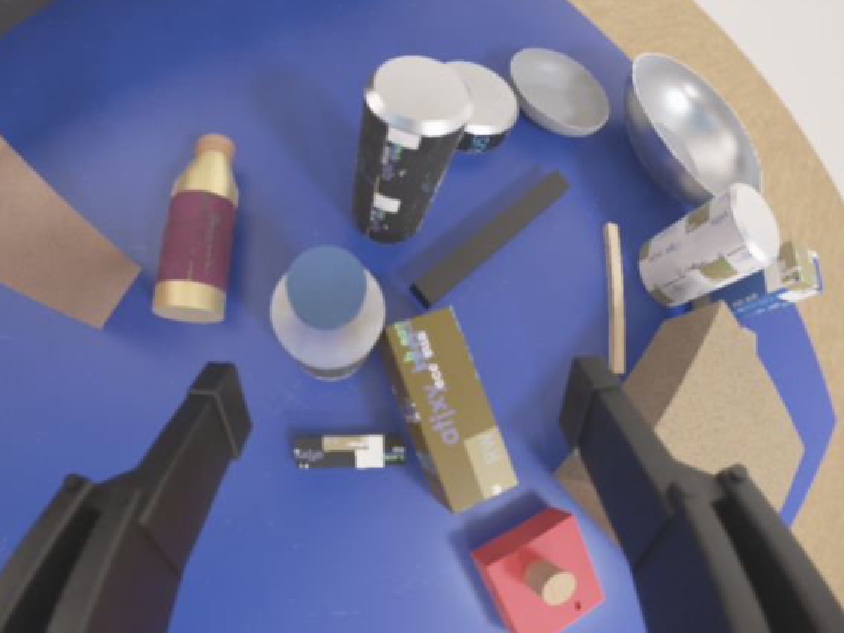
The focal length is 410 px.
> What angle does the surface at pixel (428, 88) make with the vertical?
90°.
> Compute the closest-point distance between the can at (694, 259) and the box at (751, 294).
1.1 centimeters.
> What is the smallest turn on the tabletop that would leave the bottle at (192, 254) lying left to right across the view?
87°.
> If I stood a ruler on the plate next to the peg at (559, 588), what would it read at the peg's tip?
2.7 centimeters.
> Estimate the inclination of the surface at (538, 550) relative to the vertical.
90°.
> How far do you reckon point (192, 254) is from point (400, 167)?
13.4 centimeters.
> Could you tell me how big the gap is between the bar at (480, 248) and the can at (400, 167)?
2.8 centimeters.
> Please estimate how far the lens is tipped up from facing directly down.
18°.
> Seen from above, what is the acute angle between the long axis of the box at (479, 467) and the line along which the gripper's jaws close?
71°.
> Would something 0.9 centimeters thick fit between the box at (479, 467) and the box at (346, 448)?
No.
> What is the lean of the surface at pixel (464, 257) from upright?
90°.
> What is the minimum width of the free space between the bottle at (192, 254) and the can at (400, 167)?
8.1 centimeters.
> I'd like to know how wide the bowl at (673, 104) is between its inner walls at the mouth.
19.0 centimeters.
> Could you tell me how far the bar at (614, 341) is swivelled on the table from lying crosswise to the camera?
84°.
